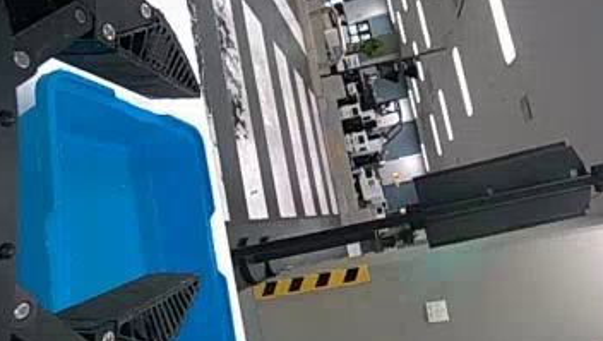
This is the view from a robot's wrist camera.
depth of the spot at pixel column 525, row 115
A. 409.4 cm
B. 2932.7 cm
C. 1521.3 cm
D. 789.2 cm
A
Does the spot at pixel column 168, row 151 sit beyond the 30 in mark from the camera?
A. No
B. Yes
A
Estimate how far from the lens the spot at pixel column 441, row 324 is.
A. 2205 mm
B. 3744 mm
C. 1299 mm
A
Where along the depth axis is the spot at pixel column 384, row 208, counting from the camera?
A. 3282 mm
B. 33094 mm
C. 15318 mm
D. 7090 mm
D
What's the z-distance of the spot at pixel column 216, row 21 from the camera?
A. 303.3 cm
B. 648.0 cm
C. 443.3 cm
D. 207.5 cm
A
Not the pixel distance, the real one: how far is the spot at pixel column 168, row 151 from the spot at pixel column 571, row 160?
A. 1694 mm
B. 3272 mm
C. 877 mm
A
